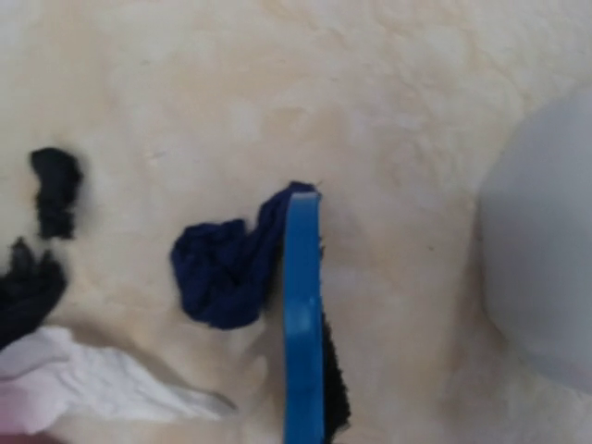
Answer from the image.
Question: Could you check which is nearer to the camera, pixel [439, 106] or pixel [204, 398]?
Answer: Pixel [204, 398]

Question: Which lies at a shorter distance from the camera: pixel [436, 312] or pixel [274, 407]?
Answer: Pixel [274, 407]

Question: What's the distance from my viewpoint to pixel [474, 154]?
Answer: Approx. 23.4 cm

